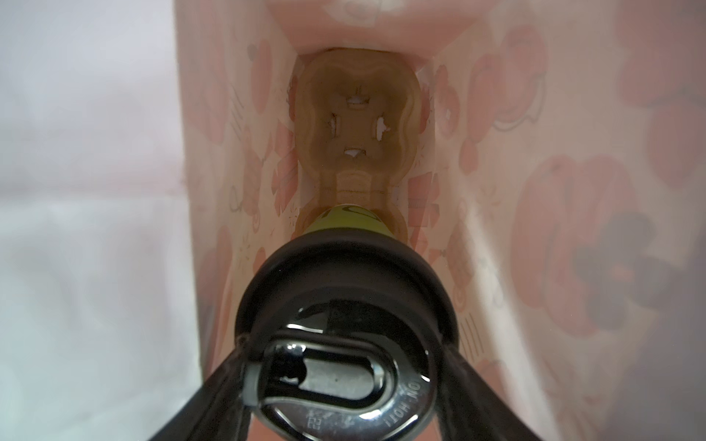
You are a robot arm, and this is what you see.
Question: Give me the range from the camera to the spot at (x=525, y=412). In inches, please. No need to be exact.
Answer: 5 in

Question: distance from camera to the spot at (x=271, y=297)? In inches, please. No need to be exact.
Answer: 3 in

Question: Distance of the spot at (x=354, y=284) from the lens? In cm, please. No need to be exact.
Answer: 8 cm

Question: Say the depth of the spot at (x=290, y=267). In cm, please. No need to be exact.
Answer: 9 cm

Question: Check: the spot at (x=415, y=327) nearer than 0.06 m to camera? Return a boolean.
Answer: false

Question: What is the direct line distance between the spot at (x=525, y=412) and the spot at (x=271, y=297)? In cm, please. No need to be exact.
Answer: 13 cm

